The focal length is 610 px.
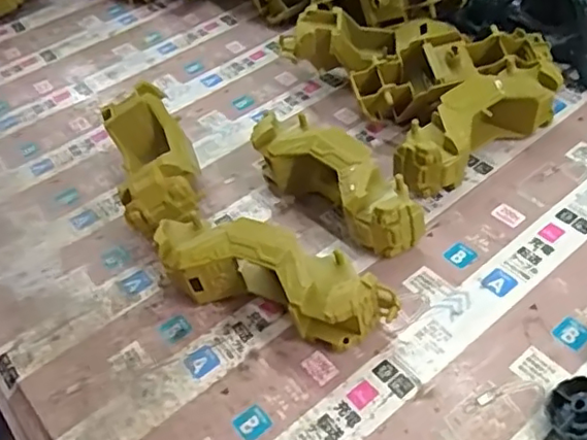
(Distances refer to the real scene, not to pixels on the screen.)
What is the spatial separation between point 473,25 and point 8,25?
1.937 feet

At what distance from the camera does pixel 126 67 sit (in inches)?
28.22

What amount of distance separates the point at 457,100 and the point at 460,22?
0.181 metres

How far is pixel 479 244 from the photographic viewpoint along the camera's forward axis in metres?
0.450

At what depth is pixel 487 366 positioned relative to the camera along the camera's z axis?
0.382 meters

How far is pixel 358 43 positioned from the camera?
2.010 ft

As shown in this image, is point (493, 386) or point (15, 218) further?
point (15, 218)

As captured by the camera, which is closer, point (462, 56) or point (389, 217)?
point (389, 217)

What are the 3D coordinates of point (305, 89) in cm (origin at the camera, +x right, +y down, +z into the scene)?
(1.3, -13.3, 63.0)

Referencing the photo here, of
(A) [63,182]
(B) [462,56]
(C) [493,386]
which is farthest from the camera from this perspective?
(A) [63,182]

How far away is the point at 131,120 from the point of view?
55.0 centimetres

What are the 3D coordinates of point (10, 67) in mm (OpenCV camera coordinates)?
(-331, -179, 751)

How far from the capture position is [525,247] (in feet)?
1.448

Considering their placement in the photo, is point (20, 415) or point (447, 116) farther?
point (447, 116)

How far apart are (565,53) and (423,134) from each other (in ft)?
0.622

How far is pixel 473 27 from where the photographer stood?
0.625 metres

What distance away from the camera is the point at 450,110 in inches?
18.84

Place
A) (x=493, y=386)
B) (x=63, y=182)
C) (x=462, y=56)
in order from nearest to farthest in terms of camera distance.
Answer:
(x=493, y=386), (x=462, y=56), (x=63, y=182)

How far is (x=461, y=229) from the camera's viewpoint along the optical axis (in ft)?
1.522

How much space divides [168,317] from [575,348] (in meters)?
0.279

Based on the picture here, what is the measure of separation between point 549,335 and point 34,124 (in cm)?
53.5

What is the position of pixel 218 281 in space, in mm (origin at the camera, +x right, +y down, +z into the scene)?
(-52, 43, 432)

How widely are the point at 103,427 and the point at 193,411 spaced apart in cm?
5.8
